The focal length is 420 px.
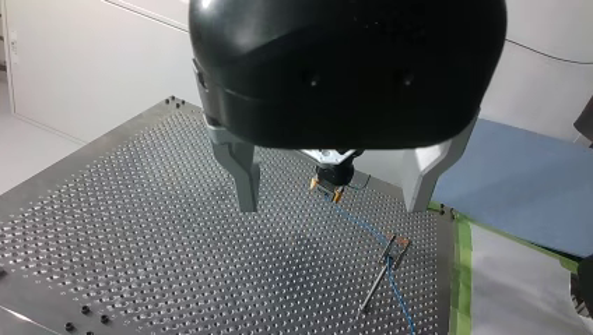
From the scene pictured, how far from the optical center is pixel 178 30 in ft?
5.108

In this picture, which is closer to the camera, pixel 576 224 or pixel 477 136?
pixel 576 224

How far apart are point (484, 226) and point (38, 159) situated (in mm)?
1753

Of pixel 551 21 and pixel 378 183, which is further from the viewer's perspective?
pixel 551 21

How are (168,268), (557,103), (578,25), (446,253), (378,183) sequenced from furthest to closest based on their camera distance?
(557,103)
(578,25)
(378,183)
(446,253)
(168,268)

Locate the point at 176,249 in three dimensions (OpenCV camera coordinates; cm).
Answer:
(-21.1, 11.6, 72.3)

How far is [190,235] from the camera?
76.0 cm

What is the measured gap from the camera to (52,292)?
0.592 meters

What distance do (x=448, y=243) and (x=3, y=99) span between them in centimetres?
216.2

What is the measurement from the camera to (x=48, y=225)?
2.247ft

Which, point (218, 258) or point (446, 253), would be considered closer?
point (218, 258)

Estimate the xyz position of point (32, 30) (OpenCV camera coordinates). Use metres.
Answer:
(-1.087, -0.612, 1.721)

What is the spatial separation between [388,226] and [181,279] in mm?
480

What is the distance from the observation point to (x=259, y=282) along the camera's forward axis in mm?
714

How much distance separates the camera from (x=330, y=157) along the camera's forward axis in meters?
0.698

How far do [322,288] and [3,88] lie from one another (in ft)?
7.093

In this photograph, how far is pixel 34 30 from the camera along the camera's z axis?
1.718 m

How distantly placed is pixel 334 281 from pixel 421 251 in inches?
9.79

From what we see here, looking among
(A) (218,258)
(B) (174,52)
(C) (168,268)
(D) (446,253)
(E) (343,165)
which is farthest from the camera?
(B) (174,52)

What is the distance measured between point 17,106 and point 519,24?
6.781 ft

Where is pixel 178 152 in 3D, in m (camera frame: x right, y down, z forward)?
(-0.277, -0.063, 0.957)

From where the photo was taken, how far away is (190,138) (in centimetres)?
102.0

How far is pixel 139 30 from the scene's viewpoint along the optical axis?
1.593 metres
